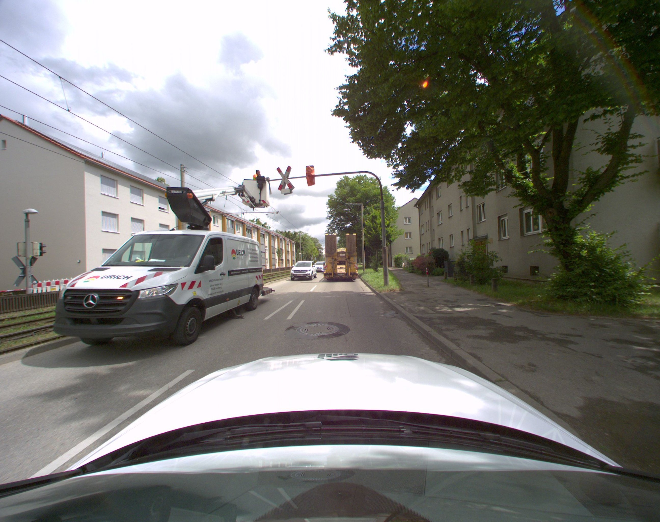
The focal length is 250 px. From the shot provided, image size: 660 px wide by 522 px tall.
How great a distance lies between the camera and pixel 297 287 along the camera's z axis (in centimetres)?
1456

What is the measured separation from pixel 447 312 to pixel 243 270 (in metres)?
5.63

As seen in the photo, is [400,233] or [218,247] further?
[400,233]

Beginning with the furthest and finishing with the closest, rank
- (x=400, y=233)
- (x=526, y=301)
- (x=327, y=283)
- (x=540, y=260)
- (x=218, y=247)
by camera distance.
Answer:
(x=400, y=233) → (x=327, y=283) → (x=540, y=260) → (x=526, y=301) → (x=218, y=247)

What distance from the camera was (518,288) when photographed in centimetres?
889

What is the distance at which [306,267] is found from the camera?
2002 cm

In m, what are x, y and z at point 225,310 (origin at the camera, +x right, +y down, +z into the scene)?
(-2.66, 1.22, 6.03)

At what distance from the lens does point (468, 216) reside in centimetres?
1736

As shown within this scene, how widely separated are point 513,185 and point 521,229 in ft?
17.2

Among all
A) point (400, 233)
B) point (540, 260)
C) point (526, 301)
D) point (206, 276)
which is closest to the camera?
point (206, 276)

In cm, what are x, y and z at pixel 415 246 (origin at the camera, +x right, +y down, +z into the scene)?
(1427, -227, 4373)

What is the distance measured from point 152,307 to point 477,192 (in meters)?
11.1

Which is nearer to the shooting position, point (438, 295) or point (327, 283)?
point (438, 295)

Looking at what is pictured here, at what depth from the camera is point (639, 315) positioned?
507 cm

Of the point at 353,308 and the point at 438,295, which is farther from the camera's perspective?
the point at 438,295

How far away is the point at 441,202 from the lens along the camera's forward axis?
23.9 meters

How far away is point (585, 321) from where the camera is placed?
4.89 meters

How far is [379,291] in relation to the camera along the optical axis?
11098 mm

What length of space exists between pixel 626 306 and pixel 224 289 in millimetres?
9216

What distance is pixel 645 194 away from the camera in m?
7.98

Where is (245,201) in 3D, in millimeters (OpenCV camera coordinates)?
(-4258, -2721, 11830)

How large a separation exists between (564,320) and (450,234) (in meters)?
17.7

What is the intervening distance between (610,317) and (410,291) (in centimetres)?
593
